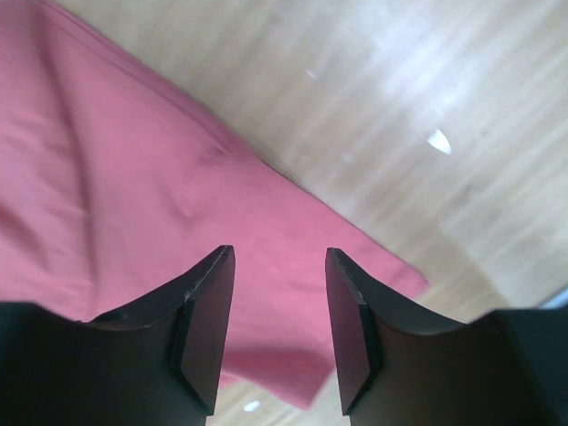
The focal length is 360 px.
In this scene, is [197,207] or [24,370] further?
[197,207]

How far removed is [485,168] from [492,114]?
34mm

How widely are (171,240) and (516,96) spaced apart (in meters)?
0.238

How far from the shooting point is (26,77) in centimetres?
21.2

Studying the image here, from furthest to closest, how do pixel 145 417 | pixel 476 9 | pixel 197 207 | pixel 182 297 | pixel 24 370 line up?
pixel 197 207
pixel 476 9
pixel 182 297
pixel 145 417
pixel 24 370

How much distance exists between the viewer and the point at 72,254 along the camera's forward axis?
26.2cm

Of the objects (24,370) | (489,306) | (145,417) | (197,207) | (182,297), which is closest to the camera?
(24,370)

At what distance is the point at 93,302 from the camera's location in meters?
0.280

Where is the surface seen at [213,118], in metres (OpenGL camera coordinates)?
(-0.043, 0.058, -0.218)

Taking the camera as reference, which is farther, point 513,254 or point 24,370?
point 513,254

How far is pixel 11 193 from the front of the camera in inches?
9.58

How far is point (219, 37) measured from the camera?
200 millimetres

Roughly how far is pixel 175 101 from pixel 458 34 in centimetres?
16.5

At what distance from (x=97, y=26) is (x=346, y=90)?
0.146m

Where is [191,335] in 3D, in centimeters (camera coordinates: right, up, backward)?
(-2.2, -2.9, -8.5)

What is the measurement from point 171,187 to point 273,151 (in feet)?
0.239

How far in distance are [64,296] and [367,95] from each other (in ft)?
0.881

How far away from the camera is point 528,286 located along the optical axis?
10.28 inches

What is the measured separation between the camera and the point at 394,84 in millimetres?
207

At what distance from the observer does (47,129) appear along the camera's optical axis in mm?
224

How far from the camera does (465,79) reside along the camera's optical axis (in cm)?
20.4

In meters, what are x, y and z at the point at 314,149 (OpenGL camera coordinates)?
(0.019, 0.040, -0.224)

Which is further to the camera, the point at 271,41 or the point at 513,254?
the point at 513,254
